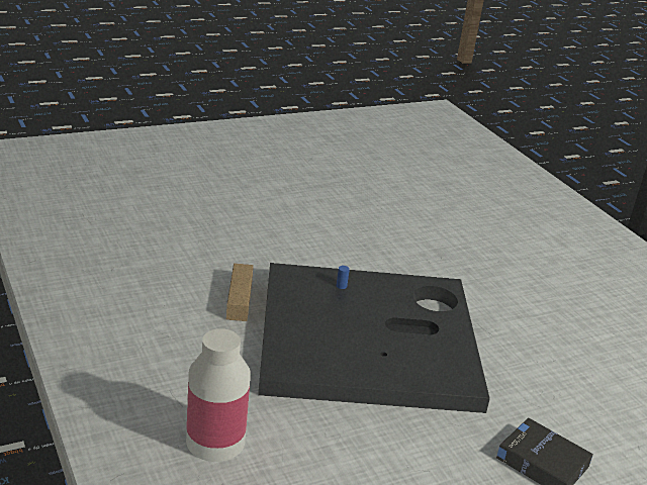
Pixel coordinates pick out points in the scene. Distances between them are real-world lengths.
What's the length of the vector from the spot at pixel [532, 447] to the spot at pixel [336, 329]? 22.3cm.
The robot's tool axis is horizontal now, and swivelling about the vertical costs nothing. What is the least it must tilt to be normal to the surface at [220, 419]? 0°.
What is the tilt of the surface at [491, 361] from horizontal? 0°.
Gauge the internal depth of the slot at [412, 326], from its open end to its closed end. 0.8cm.
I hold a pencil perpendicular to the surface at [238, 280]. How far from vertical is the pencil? 0°.
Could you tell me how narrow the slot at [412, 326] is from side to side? 2.5cm.
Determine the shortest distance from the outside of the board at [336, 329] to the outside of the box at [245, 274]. 1.8cm.
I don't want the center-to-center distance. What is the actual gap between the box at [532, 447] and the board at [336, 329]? 3.8cm.
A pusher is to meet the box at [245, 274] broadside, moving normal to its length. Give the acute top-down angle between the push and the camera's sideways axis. 3°.
